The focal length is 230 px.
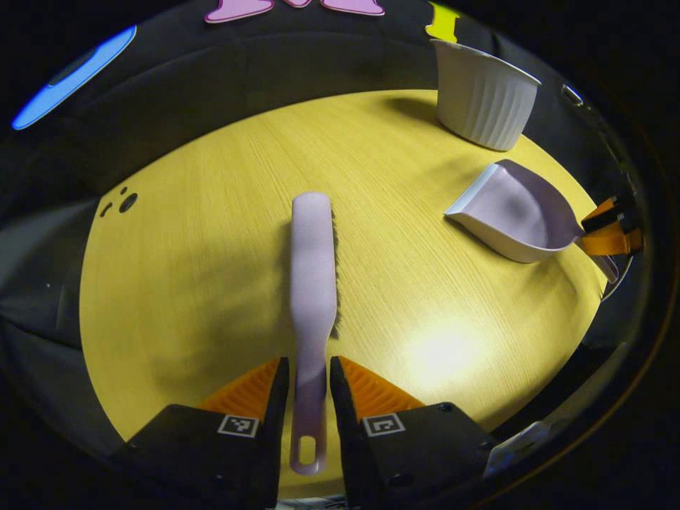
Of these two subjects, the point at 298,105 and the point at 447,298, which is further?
the point at 298,105

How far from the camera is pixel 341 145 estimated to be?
307 millimetres

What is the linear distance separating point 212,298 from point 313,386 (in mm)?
143

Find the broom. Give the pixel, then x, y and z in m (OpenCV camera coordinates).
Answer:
(312, 270), at (-0.019, 0.012, 0.151)

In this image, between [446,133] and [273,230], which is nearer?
[273,230]

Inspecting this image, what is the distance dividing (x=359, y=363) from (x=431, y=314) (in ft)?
0.273

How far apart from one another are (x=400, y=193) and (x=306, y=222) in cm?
14.5

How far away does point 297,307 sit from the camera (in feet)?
0.463

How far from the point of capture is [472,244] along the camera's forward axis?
0.758ft

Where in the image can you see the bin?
(484, 95)

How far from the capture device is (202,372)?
16.0 cm

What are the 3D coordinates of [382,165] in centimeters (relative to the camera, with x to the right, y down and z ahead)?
(6.3, -13.8, 28.7)

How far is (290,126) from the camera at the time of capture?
34.2cm

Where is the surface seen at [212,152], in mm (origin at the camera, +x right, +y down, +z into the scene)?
(-216, -211, 317)

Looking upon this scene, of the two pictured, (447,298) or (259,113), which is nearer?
(447,298)

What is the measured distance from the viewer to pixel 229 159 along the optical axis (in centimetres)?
30.4

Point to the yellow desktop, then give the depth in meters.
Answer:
[189, 283], 0.202 meters

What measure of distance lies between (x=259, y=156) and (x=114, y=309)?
0.336 m

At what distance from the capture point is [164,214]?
0.250 metres

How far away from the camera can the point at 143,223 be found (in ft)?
0.803
